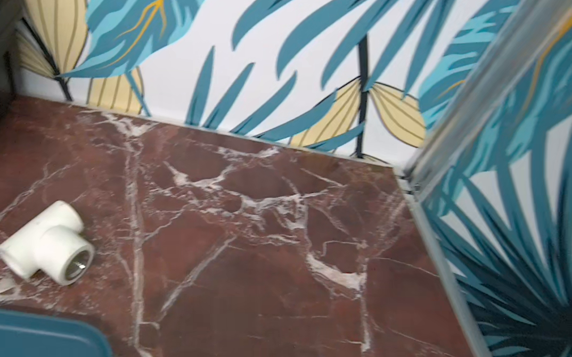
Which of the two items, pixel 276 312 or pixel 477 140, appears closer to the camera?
pixel 276 312

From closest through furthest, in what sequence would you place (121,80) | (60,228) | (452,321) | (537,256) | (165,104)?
(60,228), (452,321), (537,256), (121,80), (165,104)

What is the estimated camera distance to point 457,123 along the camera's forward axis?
1.780 feet

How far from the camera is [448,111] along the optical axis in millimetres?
552

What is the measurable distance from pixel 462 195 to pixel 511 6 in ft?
0.71

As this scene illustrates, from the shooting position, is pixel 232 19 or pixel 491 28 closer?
pixel 232 19

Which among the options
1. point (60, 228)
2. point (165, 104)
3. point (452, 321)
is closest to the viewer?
point (60, 228)

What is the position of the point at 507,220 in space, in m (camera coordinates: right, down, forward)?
(0.249, 0.048, 0.472)

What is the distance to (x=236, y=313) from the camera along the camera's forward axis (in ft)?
1.04

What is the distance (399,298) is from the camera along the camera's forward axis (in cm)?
39.8

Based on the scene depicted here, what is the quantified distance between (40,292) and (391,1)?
0.47 meters

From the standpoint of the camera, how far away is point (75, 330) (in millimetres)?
247

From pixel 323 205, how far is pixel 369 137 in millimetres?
163

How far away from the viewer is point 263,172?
465mm

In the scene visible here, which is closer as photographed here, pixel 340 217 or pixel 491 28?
pixel 340 217

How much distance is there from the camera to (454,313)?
1.348ft

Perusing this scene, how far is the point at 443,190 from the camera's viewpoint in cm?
58.2

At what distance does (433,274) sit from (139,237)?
0.33 meters

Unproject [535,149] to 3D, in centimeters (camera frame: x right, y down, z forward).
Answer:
(26.7, -2.7, 45.8)

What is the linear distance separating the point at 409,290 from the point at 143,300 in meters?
0.28

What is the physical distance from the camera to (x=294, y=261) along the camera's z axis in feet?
1.26

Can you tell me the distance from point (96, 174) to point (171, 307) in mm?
172

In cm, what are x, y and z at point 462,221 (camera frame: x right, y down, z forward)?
(22.8, 5.6, 53.4)
